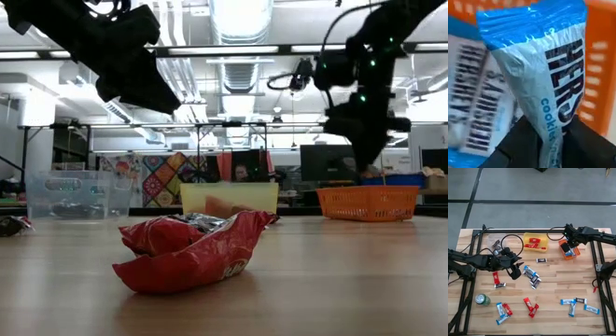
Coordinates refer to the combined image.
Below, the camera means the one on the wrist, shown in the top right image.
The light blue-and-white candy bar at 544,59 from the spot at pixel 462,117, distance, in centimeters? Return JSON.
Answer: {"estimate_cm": 11.0}
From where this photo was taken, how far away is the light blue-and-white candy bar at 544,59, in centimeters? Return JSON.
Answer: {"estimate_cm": 8.1}
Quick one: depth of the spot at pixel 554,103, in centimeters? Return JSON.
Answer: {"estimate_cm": 8.6}
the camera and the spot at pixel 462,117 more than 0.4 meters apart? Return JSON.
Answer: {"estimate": false}
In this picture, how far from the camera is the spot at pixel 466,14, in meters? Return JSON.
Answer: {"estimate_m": 0.175}
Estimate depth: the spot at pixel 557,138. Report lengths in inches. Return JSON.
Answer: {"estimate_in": 3.6}
